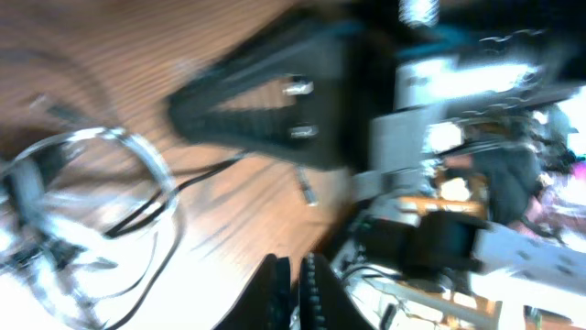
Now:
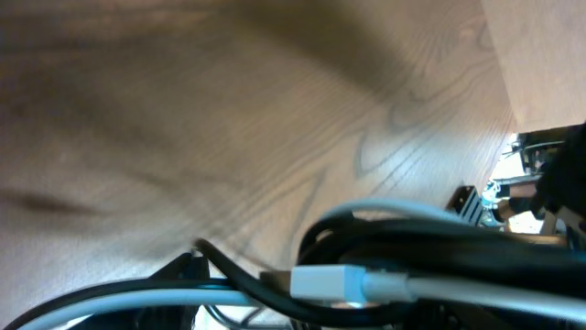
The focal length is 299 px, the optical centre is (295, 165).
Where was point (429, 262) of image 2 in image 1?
on the gripper
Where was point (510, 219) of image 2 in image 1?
[443, 186]
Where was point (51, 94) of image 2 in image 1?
out of view
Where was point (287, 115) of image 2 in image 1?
[212, 41]
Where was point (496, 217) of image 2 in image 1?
[431, 184]
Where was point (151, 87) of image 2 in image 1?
out of view
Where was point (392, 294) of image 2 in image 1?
moved
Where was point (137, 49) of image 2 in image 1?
out of view
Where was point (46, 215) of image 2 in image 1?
out of view
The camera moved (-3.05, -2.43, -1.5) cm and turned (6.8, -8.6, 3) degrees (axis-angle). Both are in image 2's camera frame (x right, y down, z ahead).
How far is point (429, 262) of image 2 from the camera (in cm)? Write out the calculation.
In image 1: it moves with the camera, so can't triangulate
Estimated depth ≈ 7.3 cm
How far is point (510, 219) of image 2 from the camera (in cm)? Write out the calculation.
In image 1: (443, 186)
Lens distortion: small
Corrected for the turn = (443, 186) rotated by (-6.8, 8.6, -3) degrees = (509, 216)
Shift in y = 216 − 219 = -3 px, too small to triangulate
Estimated depth ≈ 174.2 cm
